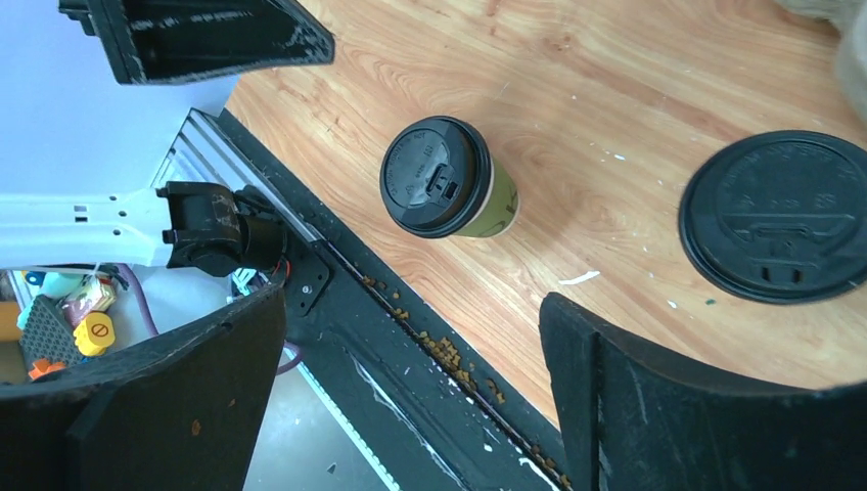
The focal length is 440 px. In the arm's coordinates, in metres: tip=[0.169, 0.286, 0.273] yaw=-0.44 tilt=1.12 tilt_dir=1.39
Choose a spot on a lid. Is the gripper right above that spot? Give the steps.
Lid: pixel (772, 205)
Going straight down, the gripper lands at: (570, 311)
Gap right in the picture ≈ 0.126 m
Gap up in the picture ≈ 0.047 m
Picture right, in the arm's axes = (cos(yaw), sin(yaw)) = (cos(-0.44), sin(-0.44)) = (0.905, -0.426)
Picture up, in the arm's axes = (-sin(yaw), cos(yaw)) = (0.426, 0.905)
Move = gap right × picture right + gap up × picture up = 0.126 × (0.905, -0.426) + 0.047 × (0.426, 0.905) = (0.134, -0.011) m
New position = tip + move = (0.169, 0.286) + (0.134, -0.011) = (0.303, 0.275) m
Length of the move = √(0.134² + (-0.011)²) = 0.134 m
Lined up (within 0.02 m)? 0.134 ≥ 0.02, so no
